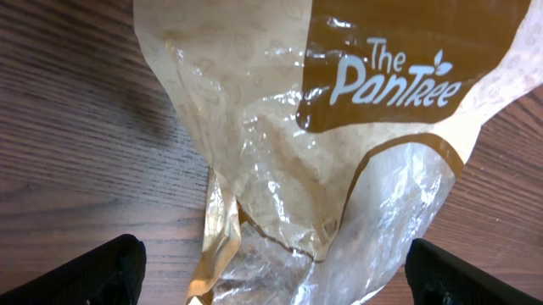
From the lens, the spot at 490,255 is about 22.6 centimetres away.
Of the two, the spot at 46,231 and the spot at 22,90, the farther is the spot at 46,231.
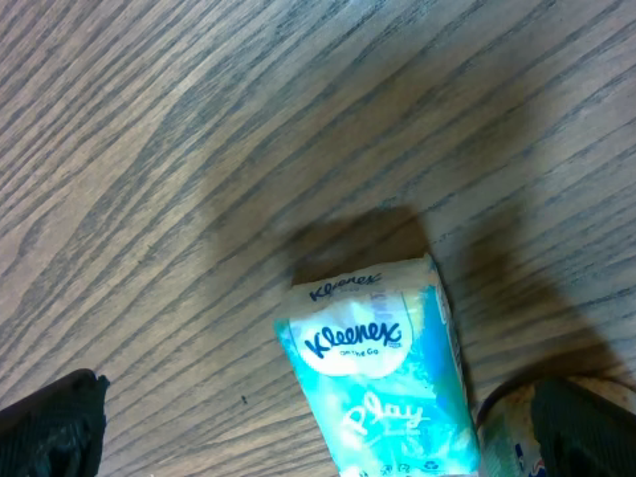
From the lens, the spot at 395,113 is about 12.9 centimetres away.
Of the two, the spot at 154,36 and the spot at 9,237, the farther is the spot at 9,237.
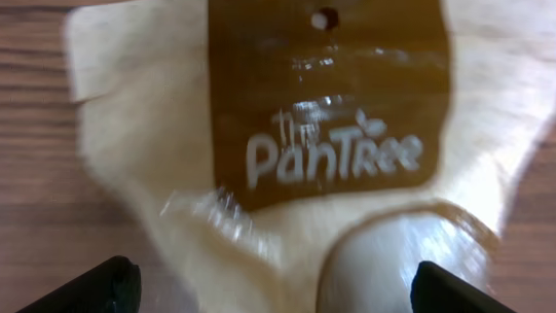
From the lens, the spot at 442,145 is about 12.2 centimetres away.
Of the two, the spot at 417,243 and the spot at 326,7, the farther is the spot at 417,243.
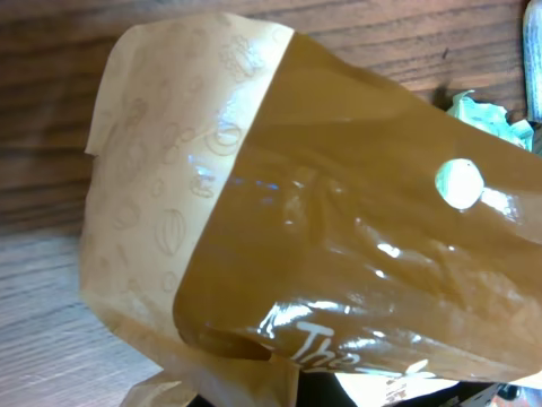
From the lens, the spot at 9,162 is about 11.2 centimetres away.
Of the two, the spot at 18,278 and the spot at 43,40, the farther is the spot at 18,278.
